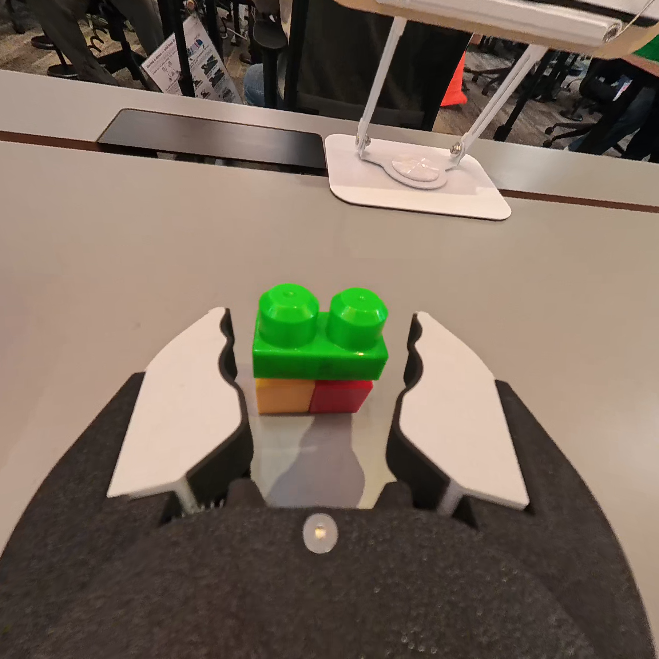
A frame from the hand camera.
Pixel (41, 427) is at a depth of 6.0 in.
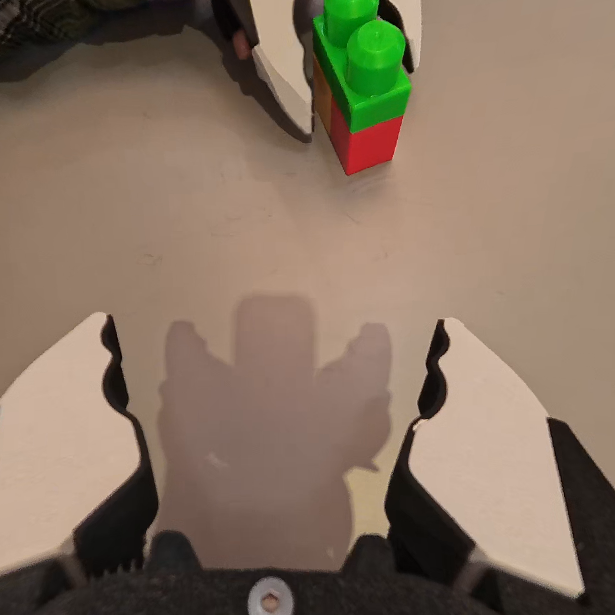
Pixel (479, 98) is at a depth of 10.8 in.
